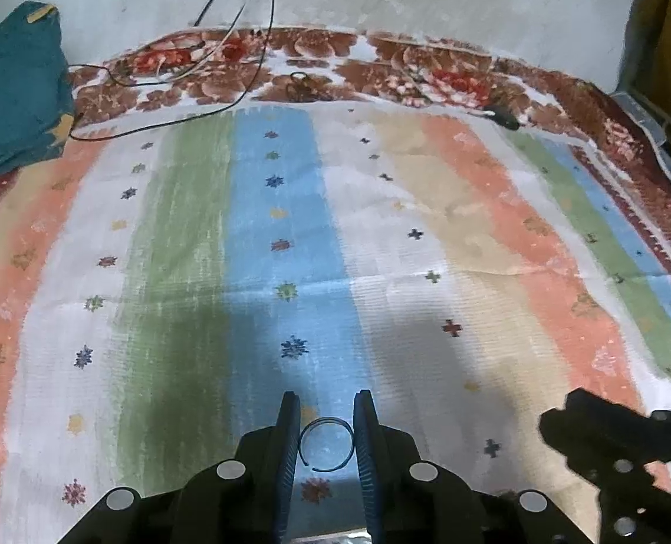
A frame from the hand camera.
In camera coordinates, pixel x=384, y=456 has a depth of 3in.
A straight line from pixel x=597, y=402 to pixel x=31, y=243 would be 22in long.
Of pixel x=31, y=243 and pixel x=531, y=216, the more distant from the viewpoint is pixel x=531, y=216.
For pixel x=597, y=402 versus pixel x=319, y=67, the deeper object is pixel x=319, y=67.
The distance of pixel x=319, y=67 from pixel x=397, y=240 is about 21in.
